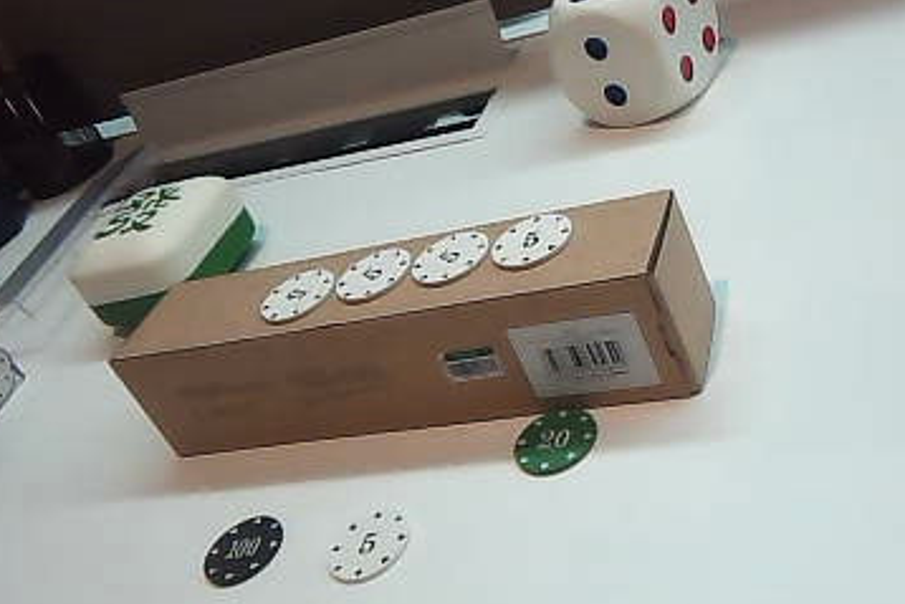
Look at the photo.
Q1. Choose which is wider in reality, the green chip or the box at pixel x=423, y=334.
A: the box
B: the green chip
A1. A

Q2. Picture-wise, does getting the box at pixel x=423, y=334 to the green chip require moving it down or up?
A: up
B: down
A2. B

